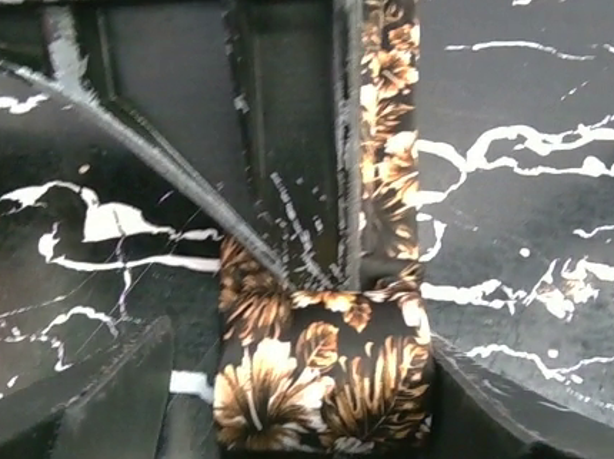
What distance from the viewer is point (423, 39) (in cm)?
21.3

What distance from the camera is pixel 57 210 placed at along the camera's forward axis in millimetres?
171

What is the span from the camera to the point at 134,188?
17.6cm

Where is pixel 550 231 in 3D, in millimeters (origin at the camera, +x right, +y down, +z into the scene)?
(75, 1, 173)

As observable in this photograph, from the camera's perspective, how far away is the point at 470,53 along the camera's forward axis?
0.21m

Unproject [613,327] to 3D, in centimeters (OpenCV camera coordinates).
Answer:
(8.7, 2.8, 15.8)

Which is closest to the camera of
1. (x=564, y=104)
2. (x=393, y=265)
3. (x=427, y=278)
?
(x=393, y=265)

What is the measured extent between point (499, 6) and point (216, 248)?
0.492 ft

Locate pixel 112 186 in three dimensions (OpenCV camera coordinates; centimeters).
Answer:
(-6.2, -1.4, 17.6)

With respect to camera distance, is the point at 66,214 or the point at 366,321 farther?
the point at 66,214

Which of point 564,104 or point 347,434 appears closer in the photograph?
point 347,434

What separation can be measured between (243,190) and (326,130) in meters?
0.03

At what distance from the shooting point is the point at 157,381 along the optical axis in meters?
0.13

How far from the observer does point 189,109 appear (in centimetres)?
12.5

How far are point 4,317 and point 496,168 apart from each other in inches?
6.17

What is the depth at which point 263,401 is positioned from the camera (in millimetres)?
117

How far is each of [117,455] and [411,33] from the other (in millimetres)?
144

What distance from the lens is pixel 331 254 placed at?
13.3 cm

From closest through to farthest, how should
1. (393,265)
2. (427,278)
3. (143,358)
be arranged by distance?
(143,358) < (393,265) < (427,278)

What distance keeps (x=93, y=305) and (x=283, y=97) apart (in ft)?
0.27

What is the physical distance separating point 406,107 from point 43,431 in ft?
0.42

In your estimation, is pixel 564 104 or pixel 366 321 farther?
pixel 564 104

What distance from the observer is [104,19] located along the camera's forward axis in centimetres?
11.9
